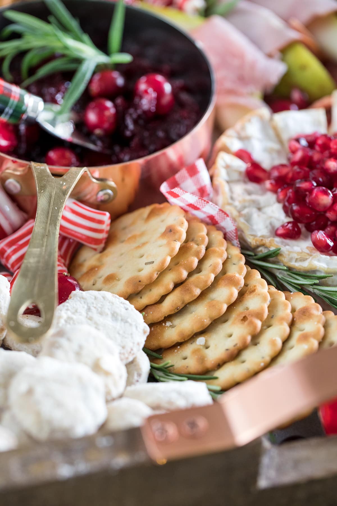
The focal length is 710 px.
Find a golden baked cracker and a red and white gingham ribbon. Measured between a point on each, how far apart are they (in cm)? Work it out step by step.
Golden baked cracker: pixel (132, 250), depth ≈ 31.7 cm
Red and white gingham ribbon: pixel (196, 198), depth ≈ 31.8 cm
Difference in the image plane ≈ 3.7 cm
Depth difference = 31.8 - 31.7 = 0.1 cm
Straight-line distance = sqrt(difference in the image plane^2 + depth difference^2) = sqrt(3.7^2 + 0.1^2) = 3.7 cm
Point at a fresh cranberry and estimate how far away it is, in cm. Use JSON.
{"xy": [157, 89], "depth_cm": 36.6}
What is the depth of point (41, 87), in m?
0.39
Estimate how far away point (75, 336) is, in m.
0.26
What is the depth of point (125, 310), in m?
0.28
